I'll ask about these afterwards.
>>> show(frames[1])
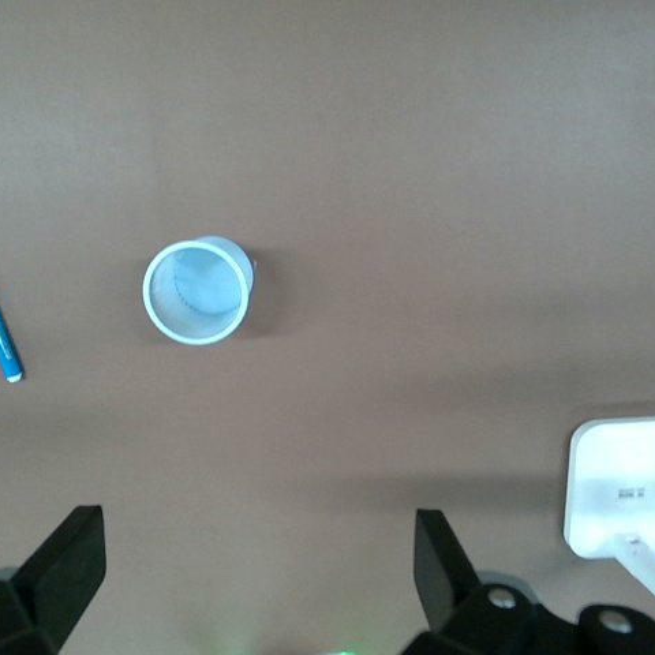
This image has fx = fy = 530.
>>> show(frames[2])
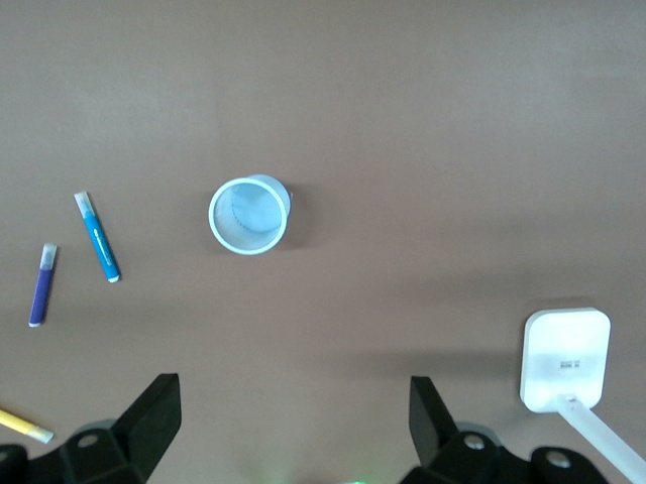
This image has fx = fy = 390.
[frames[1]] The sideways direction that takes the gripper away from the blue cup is right.
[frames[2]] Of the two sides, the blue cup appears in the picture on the left.
